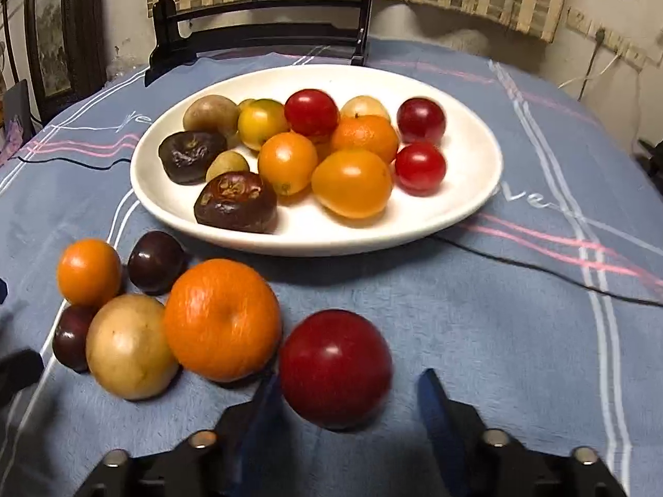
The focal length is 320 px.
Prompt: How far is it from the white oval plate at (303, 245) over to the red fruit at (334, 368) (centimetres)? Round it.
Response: 5 cm

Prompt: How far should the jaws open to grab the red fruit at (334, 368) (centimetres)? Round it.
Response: 4 cm

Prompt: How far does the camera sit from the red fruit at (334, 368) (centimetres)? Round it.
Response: 10 cm

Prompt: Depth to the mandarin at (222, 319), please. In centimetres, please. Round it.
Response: 10 cm

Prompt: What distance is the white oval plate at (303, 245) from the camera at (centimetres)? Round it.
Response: 12 cm

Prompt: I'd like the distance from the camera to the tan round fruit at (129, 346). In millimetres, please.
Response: 99 mm

